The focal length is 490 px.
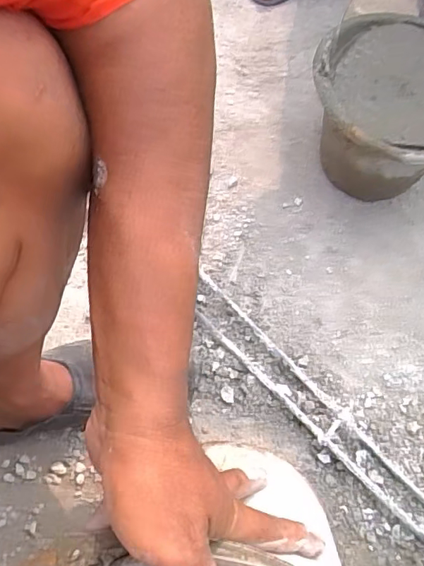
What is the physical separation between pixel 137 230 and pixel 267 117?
65.3 centimetres

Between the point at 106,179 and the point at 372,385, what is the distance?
1.580ft

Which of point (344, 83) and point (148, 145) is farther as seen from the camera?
point (344, 83)

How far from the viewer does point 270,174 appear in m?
0.789

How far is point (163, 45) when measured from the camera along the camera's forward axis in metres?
0.239

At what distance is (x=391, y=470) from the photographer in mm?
569

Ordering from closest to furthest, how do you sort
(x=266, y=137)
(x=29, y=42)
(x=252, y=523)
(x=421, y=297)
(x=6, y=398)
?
(x=29, y=42) < (x=252, y=523) < (x=6, y=398) < (x=421, y=297) < (x=266, y=137)

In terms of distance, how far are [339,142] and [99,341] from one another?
0.495m

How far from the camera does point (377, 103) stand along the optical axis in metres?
0.659

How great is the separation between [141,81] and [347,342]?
49.8 cm

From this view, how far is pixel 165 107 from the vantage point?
247mm

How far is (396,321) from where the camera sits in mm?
668

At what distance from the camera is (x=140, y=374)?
0.259 meters

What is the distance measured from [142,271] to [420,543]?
0.479 metres

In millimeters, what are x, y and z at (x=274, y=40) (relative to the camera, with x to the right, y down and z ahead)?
(121, -465, 941)

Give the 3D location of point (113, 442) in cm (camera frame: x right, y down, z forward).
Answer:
(-5.3, 8.6, 26.7)

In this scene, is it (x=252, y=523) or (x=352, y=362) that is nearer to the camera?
(x=252, y=523)

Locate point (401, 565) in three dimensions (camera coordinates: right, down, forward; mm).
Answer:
(206, 307, 532)

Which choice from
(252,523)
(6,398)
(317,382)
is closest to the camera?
(252,523)

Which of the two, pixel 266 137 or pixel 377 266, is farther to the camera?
pixel 266 137

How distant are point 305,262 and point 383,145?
19.3cm

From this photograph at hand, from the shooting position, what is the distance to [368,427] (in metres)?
0.591

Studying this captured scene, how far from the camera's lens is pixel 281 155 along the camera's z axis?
80.9 cm
